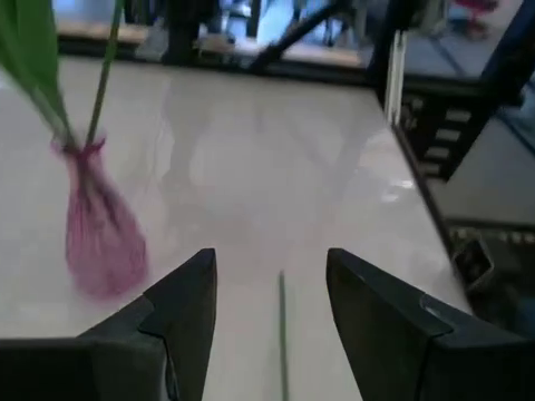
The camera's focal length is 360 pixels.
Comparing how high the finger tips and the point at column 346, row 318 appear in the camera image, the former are higher.
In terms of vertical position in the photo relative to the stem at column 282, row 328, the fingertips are further up.
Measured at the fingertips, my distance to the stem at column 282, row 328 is 23 cm.
